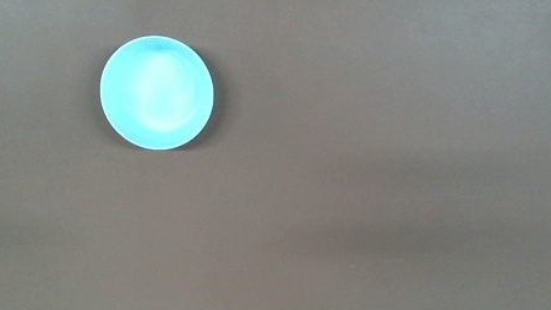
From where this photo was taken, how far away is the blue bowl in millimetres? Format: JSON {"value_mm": 542}
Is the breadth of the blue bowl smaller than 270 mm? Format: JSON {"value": true}
